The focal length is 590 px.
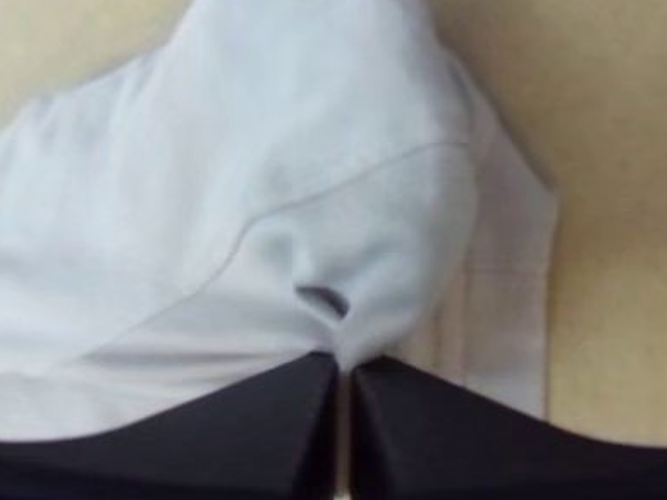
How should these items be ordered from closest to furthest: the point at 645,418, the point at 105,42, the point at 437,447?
the point at 437,447 < the point at 645,418 < the point at 105,42

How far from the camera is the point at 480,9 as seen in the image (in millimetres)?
140

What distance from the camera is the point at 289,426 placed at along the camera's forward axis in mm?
65

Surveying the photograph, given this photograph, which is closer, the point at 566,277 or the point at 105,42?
the point at 566,277

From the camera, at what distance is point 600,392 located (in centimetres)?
13.1

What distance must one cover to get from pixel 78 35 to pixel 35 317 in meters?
0.10

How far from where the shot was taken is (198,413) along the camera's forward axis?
68mm

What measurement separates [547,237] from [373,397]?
76 mm

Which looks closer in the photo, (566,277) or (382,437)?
(382,437)

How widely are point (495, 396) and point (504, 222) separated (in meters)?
0.04

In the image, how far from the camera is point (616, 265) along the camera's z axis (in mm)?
129

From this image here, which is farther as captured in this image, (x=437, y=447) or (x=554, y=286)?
(x=554, y=286)

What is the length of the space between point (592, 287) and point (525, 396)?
31 mm

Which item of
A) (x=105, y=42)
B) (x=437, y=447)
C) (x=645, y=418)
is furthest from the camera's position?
(x=105, y=42)

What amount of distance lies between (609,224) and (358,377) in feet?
0.25

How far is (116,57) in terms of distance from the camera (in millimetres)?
185

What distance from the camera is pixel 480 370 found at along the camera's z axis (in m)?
0.14

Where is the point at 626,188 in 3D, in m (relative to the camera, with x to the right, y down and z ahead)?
(0.070, -0.014, 0.128)

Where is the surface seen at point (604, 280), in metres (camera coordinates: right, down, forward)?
(0.064, 0.008, 0.130)

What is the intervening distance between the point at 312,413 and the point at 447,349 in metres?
0.07

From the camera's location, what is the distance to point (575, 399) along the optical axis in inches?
5.24

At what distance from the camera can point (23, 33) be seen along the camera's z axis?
206 millimetres

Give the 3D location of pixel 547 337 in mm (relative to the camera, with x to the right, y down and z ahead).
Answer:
(52, 22, 136)
